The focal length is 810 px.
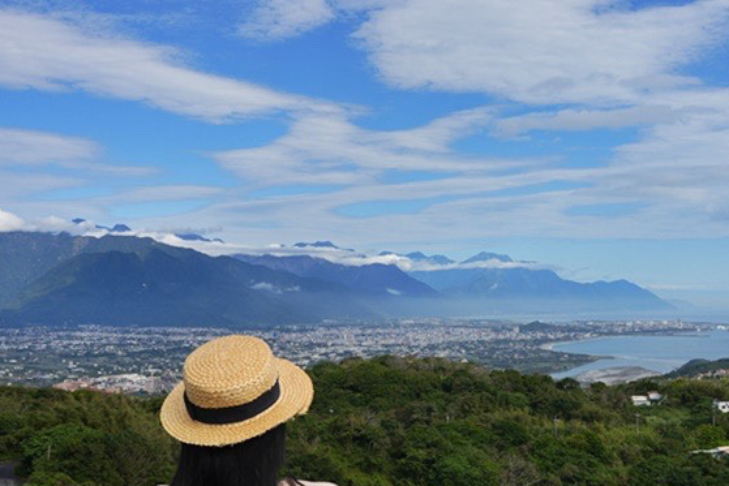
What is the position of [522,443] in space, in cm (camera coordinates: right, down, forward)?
(554, 707, 2757)

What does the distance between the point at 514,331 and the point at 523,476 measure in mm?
50923

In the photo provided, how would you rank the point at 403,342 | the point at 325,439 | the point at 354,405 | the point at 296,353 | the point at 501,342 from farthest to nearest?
the point at 501,342 > the point at 403,342 > the point at 296,353 > the point at 354,405 > the point at 325,439

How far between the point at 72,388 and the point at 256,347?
135 feet

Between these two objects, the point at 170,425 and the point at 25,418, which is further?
the point at 25,418

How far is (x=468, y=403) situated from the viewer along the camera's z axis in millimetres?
32596

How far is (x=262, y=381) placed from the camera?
5.18ft

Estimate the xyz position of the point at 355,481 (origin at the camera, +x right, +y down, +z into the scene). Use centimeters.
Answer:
(-26, 711, 2371)

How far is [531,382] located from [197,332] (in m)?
31.2

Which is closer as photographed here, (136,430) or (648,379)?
(136,430)

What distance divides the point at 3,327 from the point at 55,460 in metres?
56.6

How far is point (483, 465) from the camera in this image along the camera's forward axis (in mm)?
24813

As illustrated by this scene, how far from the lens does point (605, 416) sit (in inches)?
1266

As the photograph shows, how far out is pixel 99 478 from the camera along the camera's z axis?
2745cm

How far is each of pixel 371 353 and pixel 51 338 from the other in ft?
106

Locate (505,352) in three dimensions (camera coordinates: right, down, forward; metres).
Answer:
(10.77, 8.42, 60.53)

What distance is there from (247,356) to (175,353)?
47.1 m

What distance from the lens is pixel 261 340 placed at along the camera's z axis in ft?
5.47

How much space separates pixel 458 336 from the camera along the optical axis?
217 feet

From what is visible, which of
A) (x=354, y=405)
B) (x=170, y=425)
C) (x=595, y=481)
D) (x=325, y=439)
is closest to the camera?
(x=170, y=425)

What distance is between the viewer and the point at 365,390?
35364mm

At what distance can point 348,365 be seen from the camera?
1546 inches

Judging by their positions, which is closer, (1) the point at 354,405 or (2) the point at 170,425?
(2) the point at 170,425
